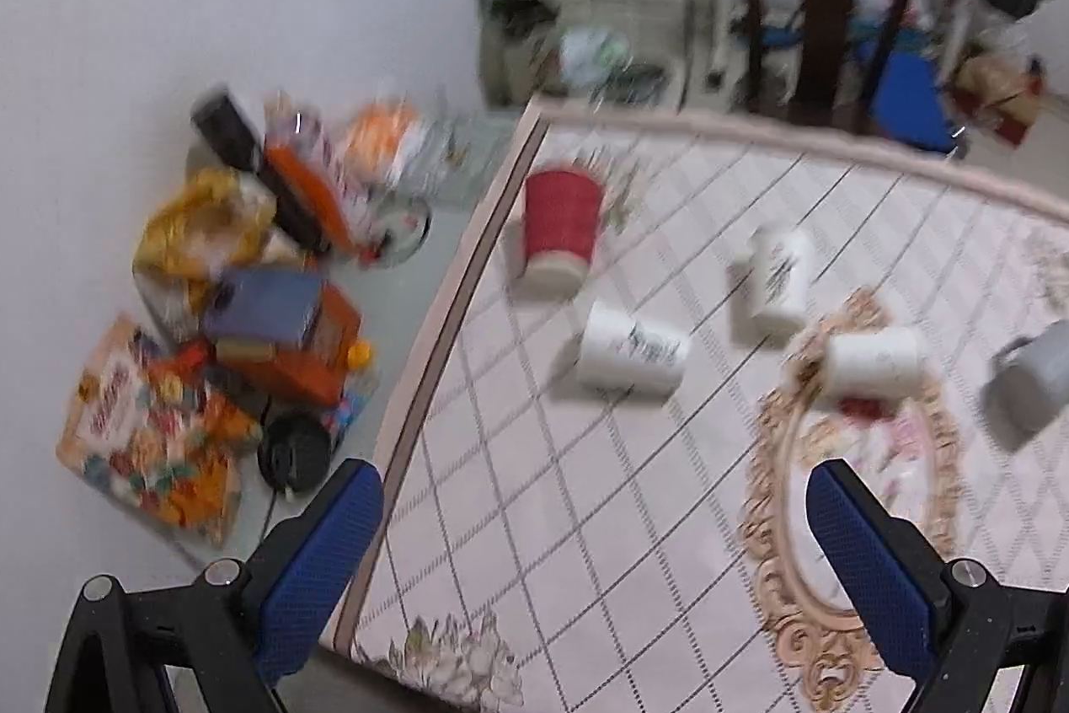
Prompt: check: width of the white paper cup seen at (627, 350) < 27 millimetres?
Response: no

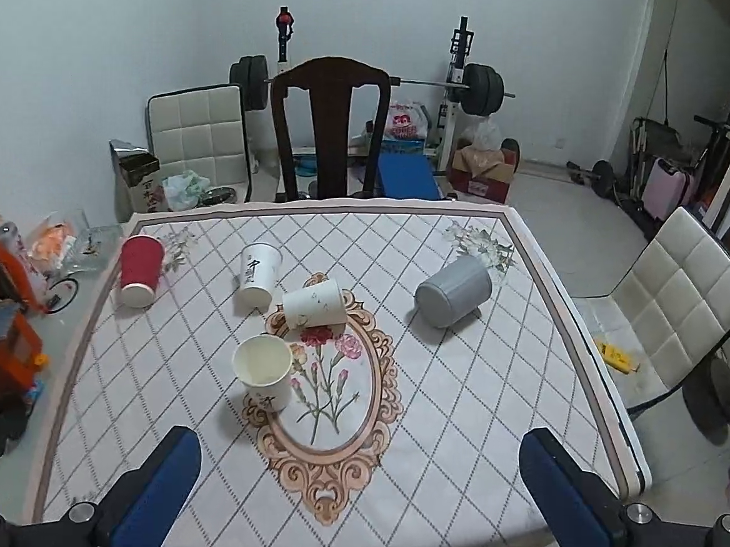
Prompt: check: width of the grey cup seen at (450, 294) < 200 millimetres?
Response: yes

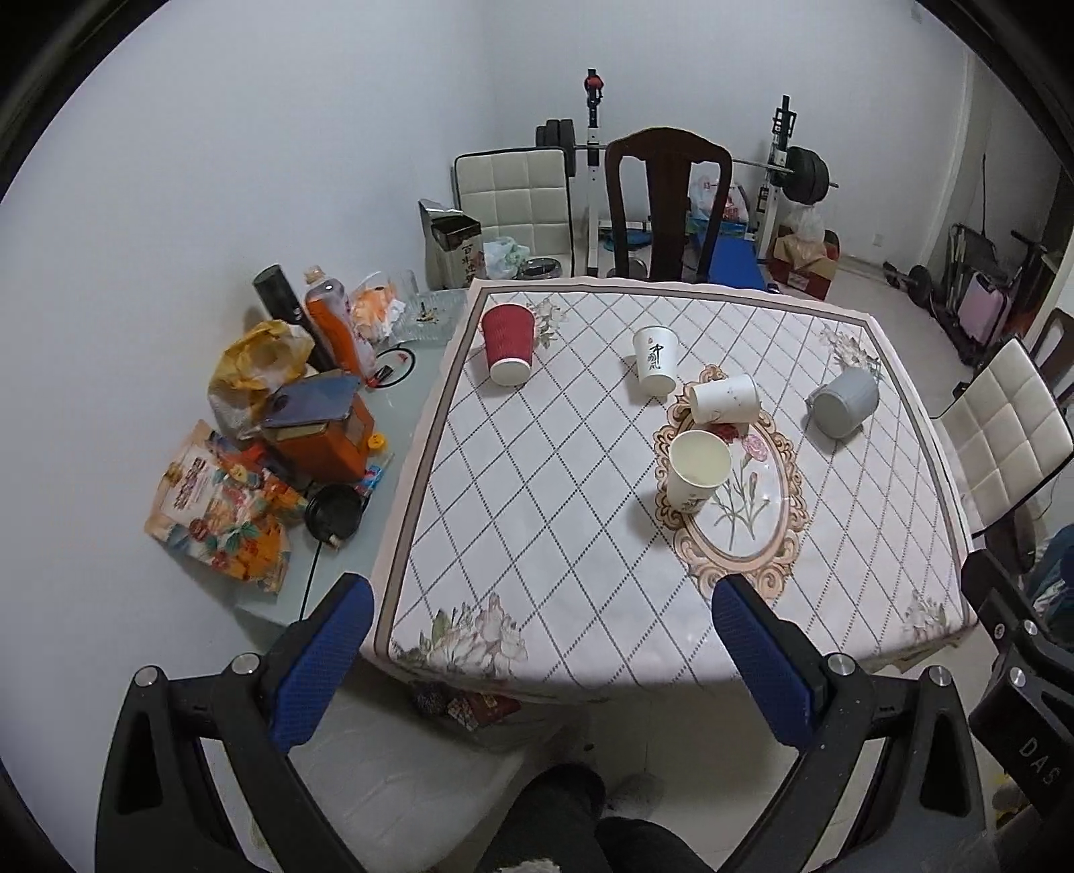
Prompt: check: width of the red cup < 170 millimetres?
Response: yes

